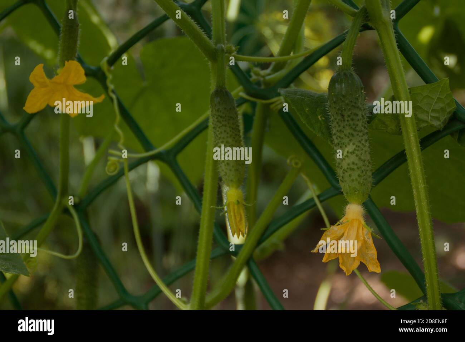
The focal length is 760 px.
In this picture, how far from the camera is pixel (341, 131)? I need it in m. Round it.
0.31 meters.
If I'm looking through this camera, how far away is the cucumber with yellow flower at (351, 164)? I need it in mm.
304 millimeters.
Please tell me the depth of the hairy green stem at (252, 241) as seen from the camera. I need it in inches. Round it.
15 inches.
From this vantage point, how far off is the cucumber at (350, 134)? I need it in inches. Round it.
12 inches.
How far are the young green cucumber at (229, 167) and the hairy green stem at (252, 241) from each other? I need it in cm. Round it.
6 centimeters.
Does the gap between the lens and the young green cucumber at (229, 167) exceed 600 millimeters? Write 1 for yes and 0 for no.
0
